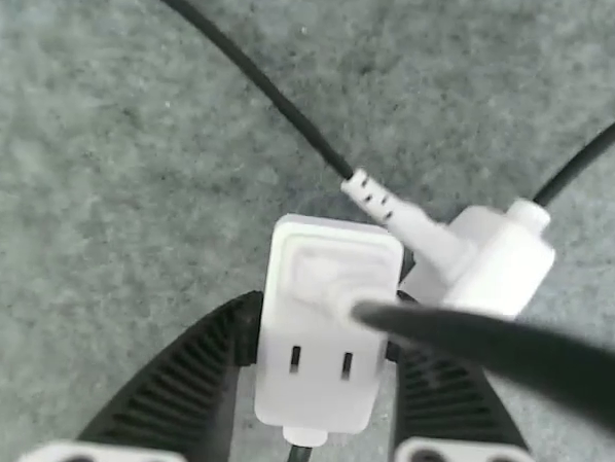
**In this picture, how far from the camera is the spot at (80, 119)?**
13.3 centimetres

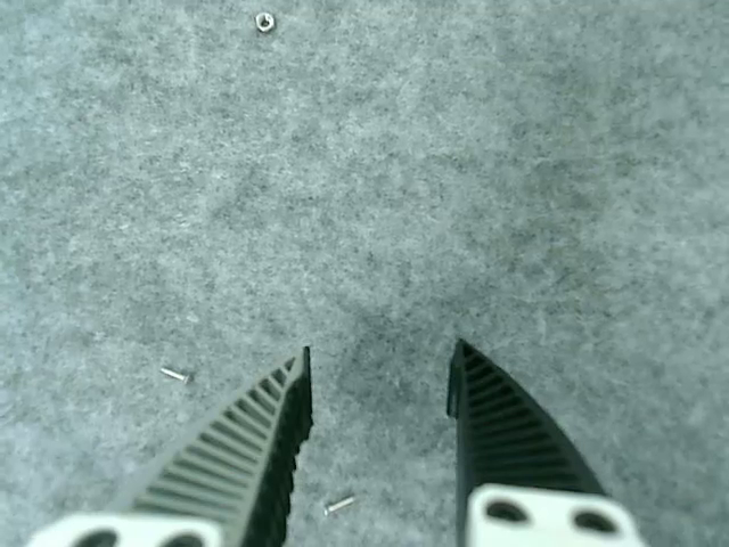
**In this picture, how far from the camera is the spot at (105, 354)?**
15.0 centimetres

